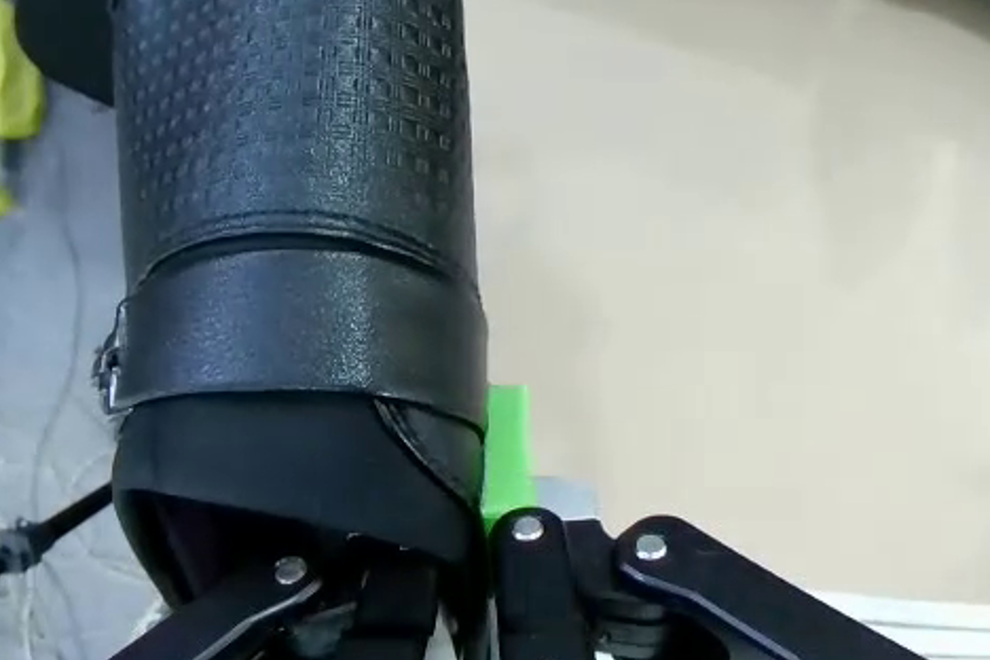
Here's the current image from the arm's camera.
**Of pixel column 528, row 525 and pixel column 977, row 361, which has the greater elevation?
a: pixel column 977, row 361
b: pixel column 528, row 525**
b: pixel column 528, row 525

